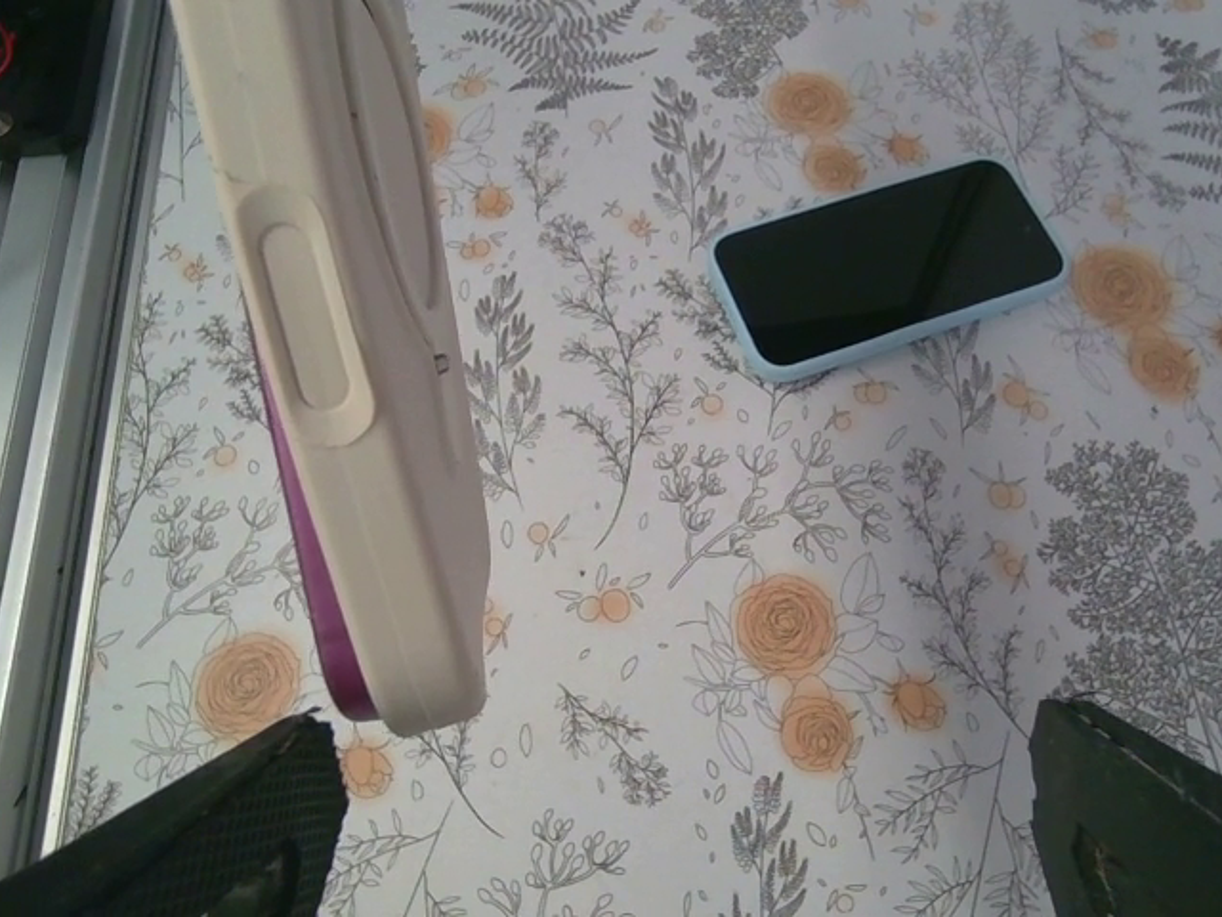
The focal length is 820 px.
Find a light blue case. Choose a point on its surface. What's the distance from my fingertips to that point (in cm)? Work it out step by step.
Where the fingertips would meet: pixel (694, 757), depth ≈ 9.5 cm
Light blue case: pixel (886, 258), depth ≈ 35.9 cm
Forward = object depth − fingertip depth = 35.9 − 9.5 = 26.4 cm
Right of the fingertips ≈ 9.0 cm
Down from the fingertips ≈ -12.5 cm
Straight-line distance = √(forward² + right² + down²) = √(26.4² + 9.0² + (-12.5)²) = 30.6 cm
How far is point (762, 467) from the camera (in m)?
0.337
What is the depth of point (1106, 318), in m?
0.364
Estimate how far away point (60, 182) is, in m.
0.385
